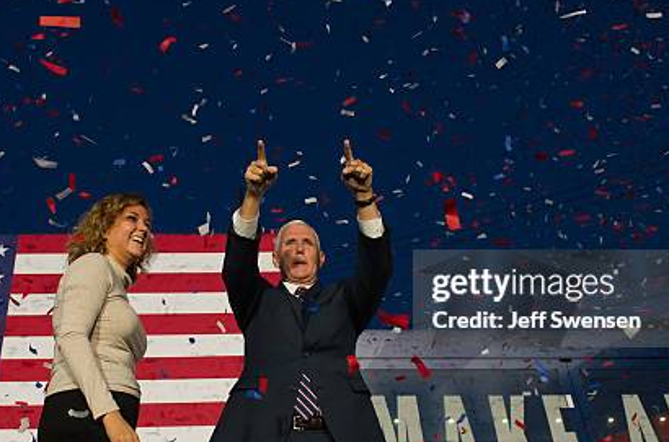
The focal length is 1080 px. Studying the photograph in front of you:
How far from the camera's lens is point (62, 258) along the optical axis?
5291 mm

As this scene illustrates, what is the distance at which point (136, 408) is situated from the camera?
9.61 ft

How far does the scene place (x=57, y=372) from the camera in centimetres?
287

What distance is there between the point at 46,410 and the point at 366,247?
1201 mm

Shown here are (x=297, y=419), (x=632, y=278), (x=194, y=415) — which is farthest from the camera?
(x=632, y=278)

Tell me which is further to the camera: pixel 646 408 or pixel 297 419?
pixel 646 408

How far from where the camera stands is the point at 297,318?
3580mm

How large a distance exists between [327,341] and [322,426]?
0.29 metres

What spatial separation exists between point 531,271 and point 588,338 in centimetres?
115

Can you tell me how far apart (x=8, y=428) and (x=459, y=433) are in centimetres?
205

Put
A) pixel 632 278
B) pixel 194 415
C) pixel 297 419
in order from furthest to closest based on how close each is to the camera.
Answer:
pixel 632 278, pixel 194 415, pixel 297 419

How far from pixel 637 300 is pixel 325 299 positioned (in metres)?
4.25

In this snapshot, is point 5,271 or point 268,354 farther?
point 5,271

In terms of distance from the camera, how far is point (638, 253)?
826 centimetres

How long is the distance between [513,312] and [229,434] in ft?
15.2

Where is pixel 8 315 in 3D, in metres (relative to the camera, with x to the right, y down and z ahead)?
(-1.56, 0.45, 5.16)

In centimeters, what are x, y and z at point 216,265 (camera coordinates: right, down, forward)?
(-58, 22, 528)

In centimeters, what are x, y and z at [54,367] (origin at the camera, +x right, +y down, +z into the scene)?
(-76, 40, 291)

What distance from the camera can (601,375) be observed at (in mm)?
5411

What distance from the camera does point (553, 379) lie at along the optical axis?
5.32 m

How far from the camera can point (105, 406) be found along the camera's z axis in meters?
2.75

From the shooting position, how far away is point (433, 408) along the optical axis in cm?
519

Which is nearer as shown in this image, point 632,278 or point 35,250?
point 35,250
